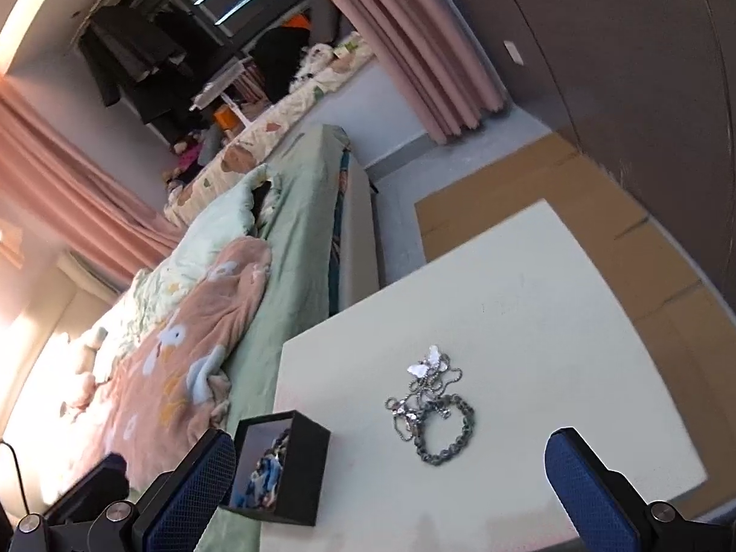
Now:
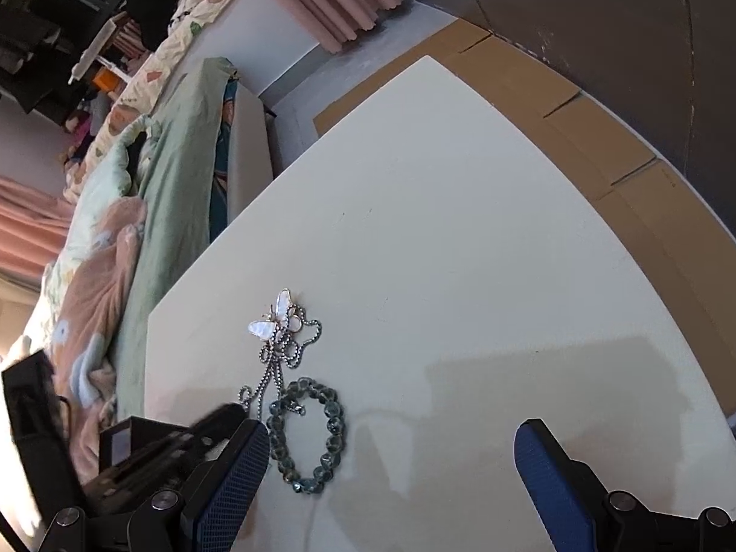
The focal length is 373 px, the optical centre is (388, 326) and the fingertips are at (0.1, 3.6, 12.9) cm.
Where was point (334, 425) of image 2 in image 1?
[467, 429]
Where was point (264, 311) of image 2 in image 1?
[419, 358]
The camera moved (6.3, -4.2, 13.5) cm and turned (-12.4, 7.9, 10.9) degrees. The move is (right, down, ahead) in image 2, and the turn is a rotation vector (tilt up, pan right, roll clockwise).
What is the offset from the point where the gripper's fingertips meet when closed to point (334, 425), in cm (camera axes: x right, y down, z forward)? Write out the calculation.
Same point in image 1: (467, 429)
Lens distortion: too large to triangulate
Depth ≈ 19.5 cm
Right of the camera ≈ -2.9 cm
Down from the camera ≈ 5.4 cm
Offset = (right, down, depth) - fingertips = (-2.9, 5.4, 19.5) - (0.1, 3.6, 12.9) = (-3.0, 1.8, 6.6) cm
Between the fingers? no
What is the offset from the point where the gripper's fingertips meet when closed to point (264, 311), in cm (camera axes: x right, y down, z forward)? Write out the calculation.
Same point in image 1: (419, 358)
Lens distortion: small
With the camera's turn undone = (419, 358) rotated by (12.4, -7.9, -10.9) degrees = (365, 276)
Parallax in x = 365 - 264 = 101 px
Pixels from centre = 365 - 388 = -23 px
Depth = (focal length · move right - pixels from centre · move ahead) / parallax = (373 · 6.3 - (-23) · 13.5) / 101 = (2349.9 - (-310.5)) / 101 = 2660.4 / 101 = 26.3 cm
Right of the camera ≈ -9.1 cm
Down from the camera ≈ -1.0 cm
Offset = (right, down, depth) - fingertips = (-9.1, -1.0, 26.3) - (0.1, 3.6, 12.9) = (-9.2, -4.6, 13.4) cm
Between the fingers? no
